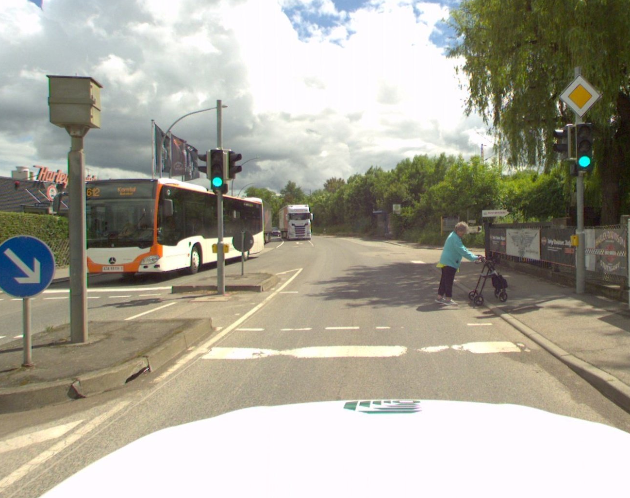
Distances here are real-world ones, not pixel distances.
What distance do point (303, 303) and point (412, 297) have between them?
2168mm

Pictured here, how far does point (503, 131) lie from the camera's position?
1629cm

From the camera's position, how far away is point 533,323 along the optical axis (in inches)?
249

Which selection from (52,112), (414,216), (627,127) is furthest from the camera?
(414,216)

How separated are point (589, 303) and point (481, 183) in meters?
28.2

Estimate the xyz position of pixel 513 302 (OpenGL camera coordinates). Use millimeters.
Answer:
(3558, -932, -8017)

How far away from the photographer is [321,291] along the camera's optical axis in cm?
1102

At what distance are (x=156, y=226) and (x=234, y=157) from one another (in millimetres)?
4436

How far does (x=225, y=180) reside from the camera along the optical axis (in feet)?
35.4

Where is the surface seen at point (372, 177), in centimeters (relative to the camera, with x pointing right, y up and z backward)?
(779, 921, -6040)

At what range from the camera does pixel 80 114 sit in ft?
18.9

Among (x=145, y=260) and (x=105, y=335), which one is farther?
(x=145, y=260)

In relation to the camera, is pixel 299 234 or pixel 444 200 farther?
pixel 299 234

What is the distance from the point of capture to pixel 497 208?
34.4 meters

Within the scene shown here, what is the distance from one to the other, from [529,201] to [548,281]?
2671 centimetres

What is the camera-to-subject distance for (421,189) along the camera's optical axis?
1811 inches

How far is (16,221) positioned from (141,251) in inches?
220

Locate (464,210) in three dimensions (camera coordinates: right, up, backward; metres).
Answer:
(11.45, 2.87, -34.39)

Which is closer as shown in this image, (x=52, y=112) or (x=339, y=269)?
(x=52, y=112)

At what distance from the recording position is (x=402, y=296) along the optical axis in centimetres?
963

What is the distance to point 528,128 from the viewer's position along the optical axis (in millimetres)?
18406

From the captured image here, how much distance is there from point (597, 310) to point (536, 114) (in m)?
12.4

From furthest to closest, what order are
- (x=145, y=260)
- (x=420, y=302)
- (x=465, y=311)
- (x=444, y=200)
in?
(x=444, y=200) > (x=145, y=260) > (x=420, y=302) > (x=465, y=311)
